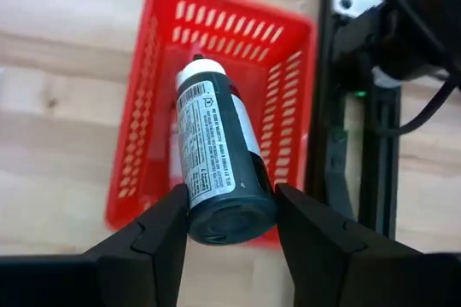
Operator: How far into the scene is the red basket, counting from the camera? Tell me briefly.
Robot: Estimated at 213 mm.
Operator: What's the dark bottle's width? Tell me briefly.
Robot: Just about 34 mm.
